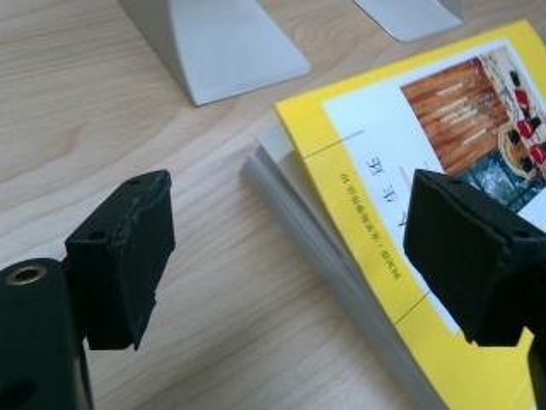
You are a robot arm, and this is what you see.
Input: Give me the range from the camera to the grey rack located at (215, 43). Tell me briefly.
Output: Around 215 millimeters.
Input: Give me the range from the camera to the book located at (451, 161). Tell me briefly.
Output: Around 178 millimeters.
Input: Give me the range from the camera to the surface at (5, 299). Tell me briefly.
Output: Around 62 millimeters.
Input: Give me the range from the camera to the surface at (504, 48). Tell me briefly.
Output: Around 225 millimeters.
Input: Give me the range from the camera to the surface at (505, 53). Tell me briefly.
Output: Around 225 millimeters.
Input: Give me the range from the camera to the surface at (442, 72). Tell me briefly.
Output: Around 194 millimeters.
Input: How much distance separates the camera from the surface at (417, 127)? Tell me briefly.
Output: Approximately 174 millimeters.
